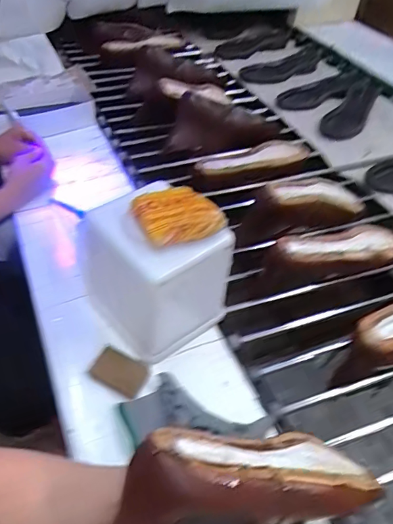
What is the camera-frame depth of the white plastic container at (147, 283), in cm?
58.4
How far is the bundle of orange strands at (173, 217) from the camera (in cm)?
52.2
